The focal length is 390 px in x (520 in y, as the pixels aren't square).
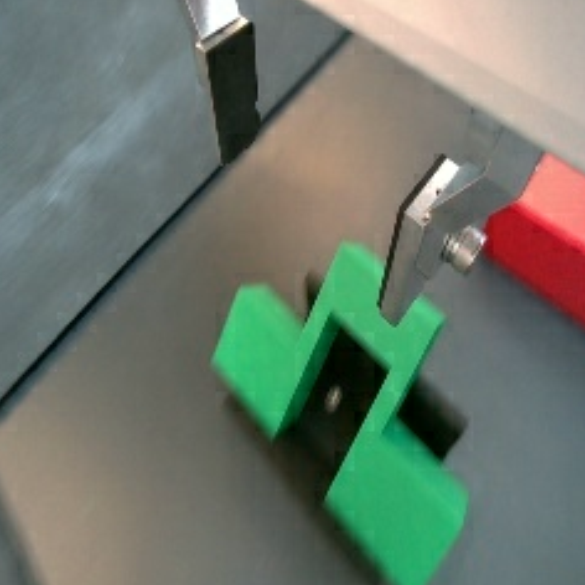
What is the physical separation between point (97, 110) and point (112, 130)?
0.63 inches

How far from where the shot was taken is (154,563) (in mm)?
248

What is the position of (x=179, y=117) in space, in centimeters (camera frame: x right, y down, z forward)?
(-10.2, -11.9, 34.9)

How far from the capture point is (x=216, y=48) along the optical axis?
135 mm

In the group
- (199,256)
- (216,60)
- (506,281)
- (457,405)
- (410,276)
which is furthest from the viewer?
(199,256)

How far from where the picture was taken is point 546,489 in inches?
9.61

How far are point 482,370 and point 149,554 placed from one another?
24.6 centimetres

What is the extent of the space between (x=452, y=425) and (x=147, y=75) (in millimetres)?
318

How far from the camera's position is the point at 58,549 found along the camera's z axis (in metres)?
0.256

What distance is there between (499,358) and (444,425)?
0.278ft

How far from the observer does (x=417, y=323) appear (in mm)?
196

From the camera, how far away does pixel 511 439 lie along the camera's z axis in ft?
0.844

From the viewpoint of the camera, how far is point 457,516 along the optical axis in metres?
0.189

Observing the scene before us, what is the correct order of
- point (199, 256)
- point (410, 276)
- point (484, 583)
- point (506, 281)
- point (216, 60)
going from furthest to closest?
point (199, 256)
point (506, 281)
point (484, 583)
point (216, 60)
point (410, 276)

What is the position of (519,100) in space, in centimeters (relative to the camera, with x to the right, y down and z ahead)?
(3.7, -2.4, 6.4)

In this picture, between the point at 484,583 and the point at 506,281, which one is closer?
the point at 484,583

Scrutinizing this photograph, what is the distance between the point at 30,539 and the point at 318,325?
227 millimetres

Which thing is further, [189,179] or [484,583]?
[189,179]

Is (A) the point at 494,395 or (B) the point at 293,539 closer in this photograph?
(B) the point at 293,539

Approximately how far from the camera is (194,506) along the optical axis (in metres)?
0.259

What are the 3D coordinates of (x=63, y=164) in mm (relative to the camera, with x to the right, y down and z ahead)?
(-186, -78, 309)

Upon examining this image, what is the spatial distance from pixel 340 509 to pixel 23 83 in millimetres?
330

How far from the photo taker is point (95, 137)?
0.319m
